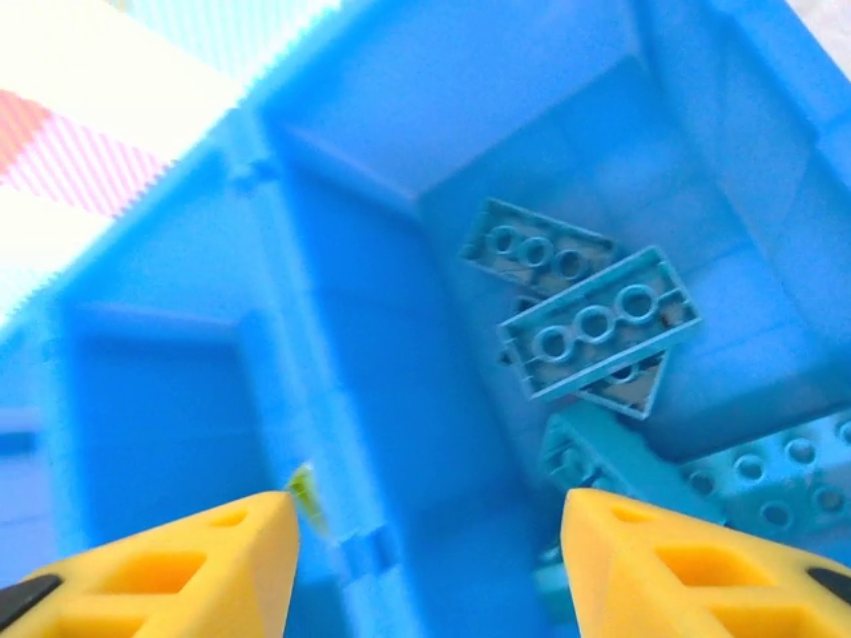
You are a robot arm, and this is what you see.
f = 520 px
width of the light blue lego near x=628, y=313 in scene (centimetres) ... 3.3
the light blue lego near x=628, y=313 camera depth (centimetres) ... 18.5
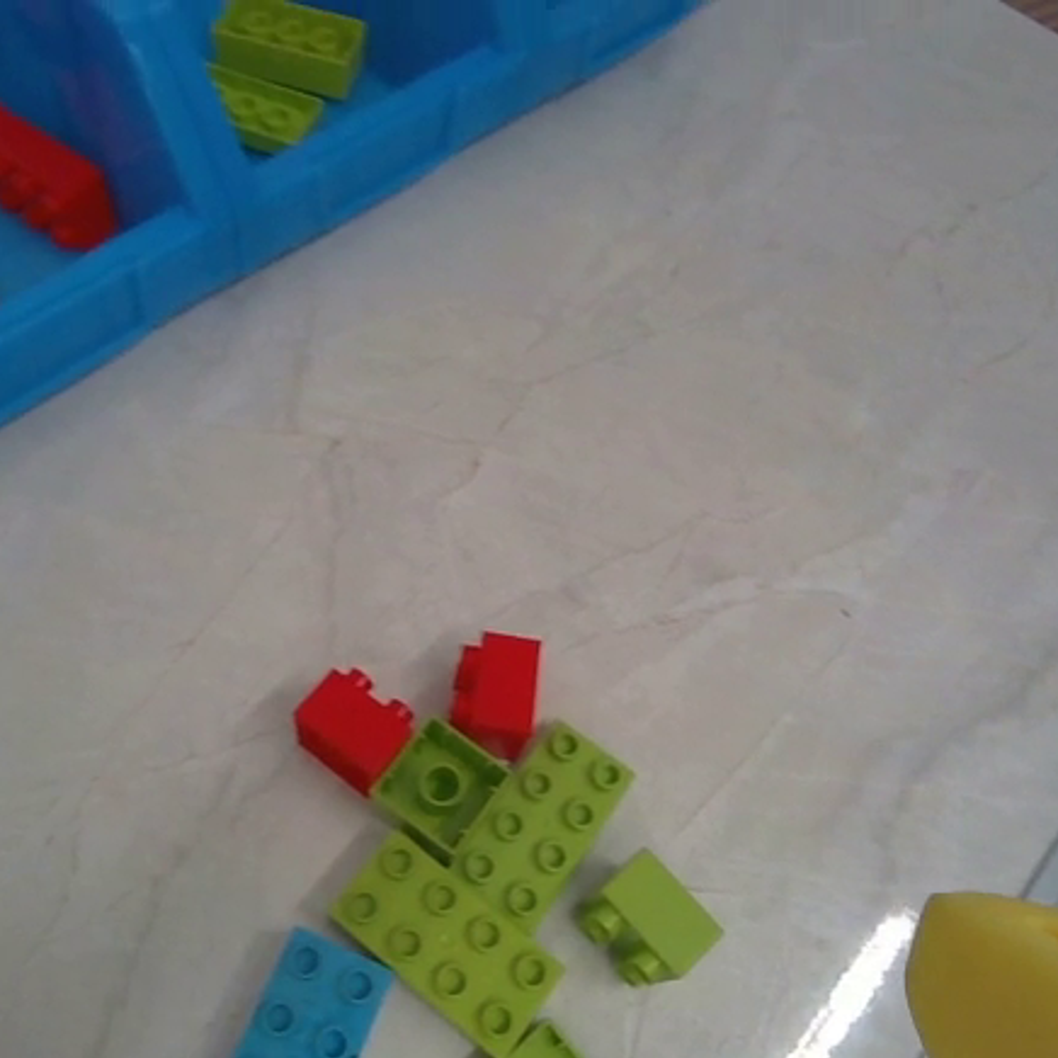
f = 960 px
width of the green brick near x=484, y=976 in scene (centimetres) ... 3.0
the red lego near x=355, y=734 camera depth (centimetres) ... 28.4
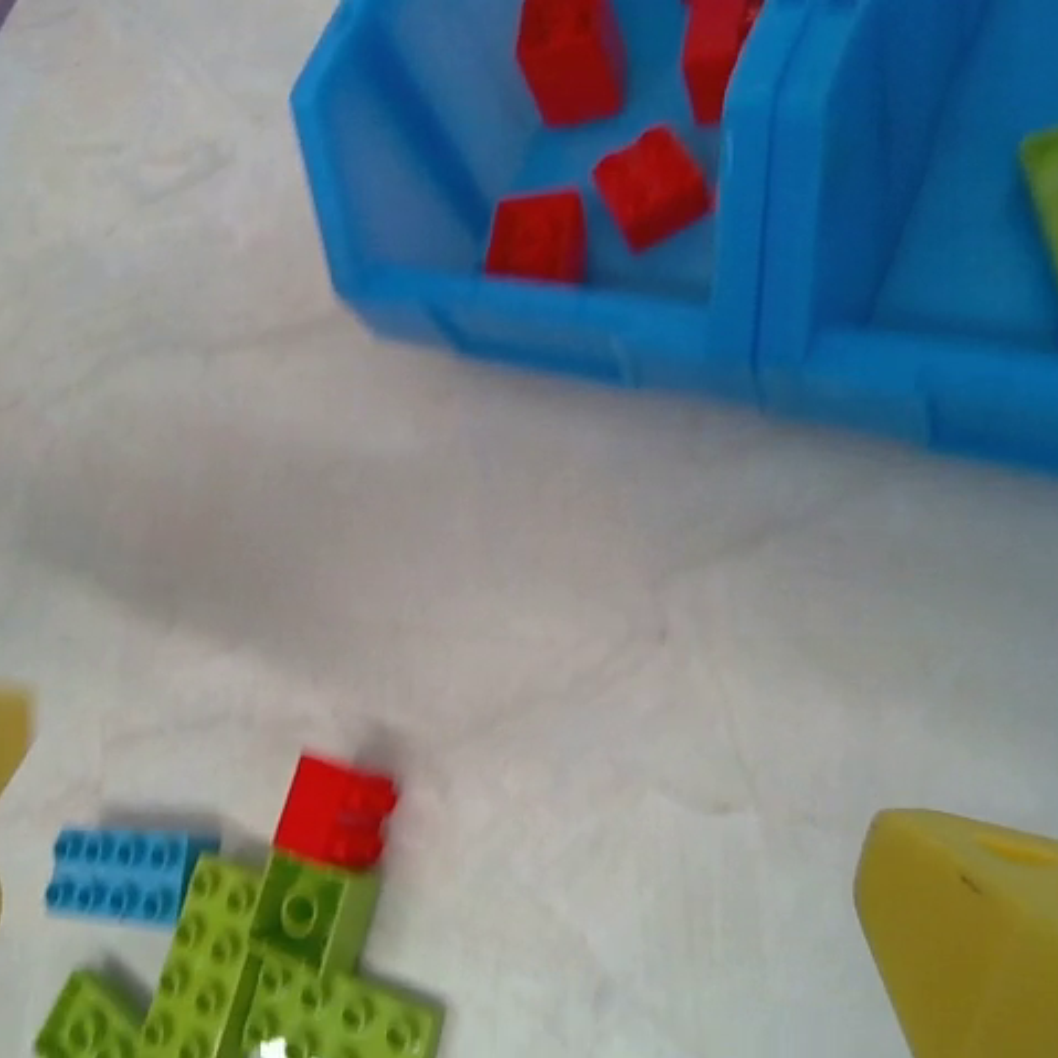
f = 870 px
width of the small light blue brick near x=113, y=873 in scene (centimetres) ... 3.0
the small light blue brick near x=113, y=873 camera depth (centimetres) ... 31.5
